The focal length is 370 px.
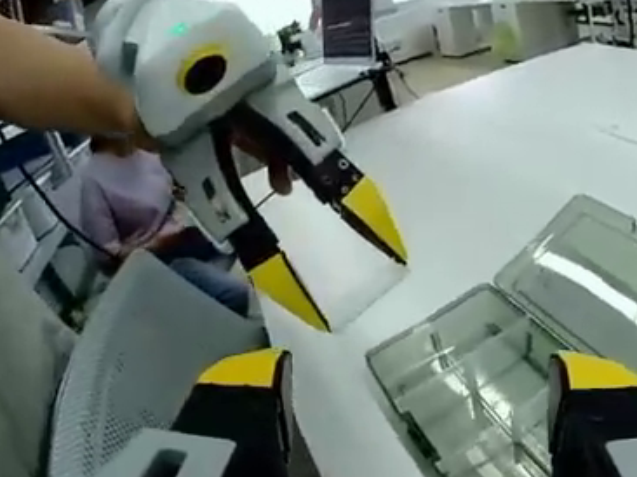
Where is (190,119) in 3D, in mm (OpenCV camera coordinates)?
(-69, -58, 177)

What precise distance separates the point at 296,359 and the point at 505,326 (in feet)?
0.65

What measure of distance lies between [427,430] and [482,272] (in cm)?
17.6

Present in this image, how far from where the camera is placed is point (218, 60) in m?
0.15

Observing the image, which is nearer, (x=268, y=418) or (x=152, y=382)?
(x=268, y=418)

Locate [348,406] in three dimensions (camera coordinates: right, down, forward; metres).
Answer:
(0.019, 0.143, 0.290)

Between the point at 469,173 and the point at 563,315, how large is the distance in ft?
1.05

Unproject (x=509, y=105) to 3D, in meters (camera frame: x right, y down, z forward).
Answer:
(0.388, -0.275, 0.648)

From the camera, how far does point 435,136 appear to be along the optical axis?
0.64 m

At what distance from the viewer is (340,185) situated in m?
0.19

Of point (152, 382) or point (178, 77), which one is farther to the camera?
point (152, 382)

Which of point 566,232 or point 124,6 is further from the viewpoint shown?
point 566,232

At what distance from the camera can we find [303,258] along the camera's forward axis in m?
0.48

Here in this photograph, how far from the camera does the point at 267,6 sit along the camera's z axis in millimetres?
3599

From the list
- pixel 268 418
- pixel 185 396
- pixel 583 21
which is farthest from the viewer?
pixel 583 21

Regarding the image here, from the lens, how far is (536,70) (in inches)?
30.90

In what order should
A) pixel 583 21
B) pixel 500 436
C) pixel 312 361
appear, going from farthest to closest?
1. pixel 583 21
2. pixel 312 361
3. pixel 500 436

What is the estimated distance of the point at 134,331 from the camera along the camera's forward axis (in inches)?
10.79

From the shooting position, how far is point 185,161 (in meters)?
0.19

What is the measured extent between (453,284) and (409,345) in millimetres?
106

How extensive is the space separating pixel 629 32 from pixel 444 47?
2393 millimetres

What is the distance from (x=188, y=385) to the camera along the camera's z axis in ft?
0.92

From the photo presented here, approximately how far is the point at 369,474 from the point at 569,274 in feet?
0.73
